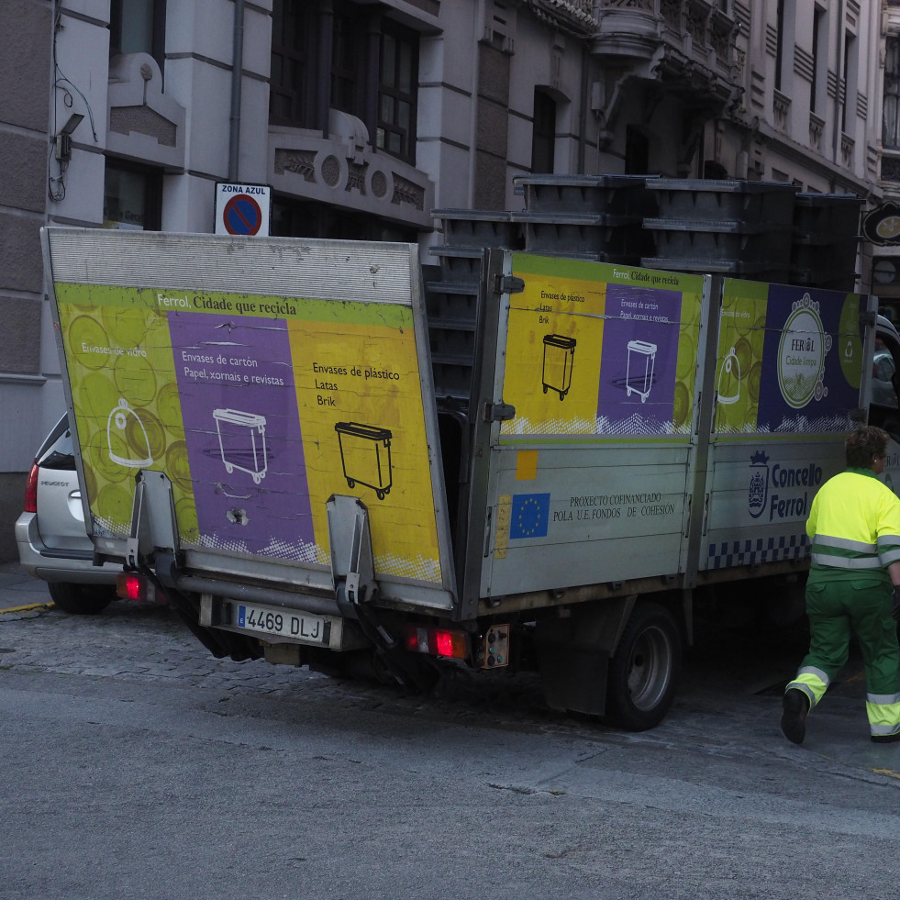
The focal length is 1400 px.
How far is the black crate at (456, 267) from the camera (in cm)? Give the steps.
Edges: (429, 253), (482, 256)
Actual size ≈ 33.7 cm
Apparent size = √((482 − 429)² + (256 − 253)²) = 53 px
Distance from the camera = focal length × actual size / apparent size = 1400 × 33.7 / 53 = 890.2 cm
